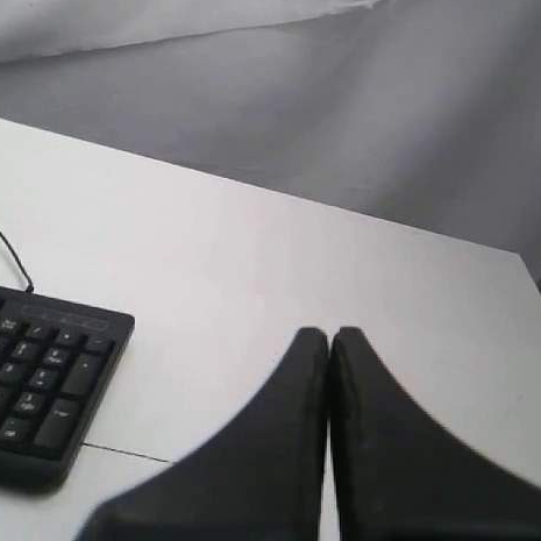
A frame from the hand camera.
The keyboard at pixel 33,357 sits 36 centimetres from the camera.
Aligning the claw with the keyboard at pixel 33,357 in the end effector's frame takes 18 centimetres left and 12 centimetres down.
